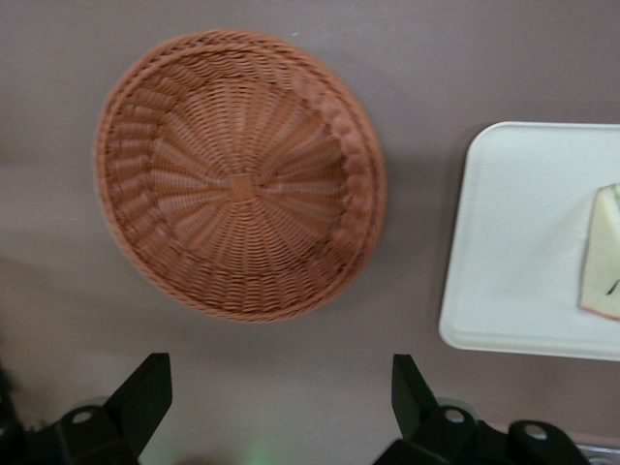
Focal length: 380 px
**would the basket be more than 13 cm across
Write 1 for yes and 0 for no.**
1

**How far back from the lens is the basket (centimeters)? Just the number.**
39.8

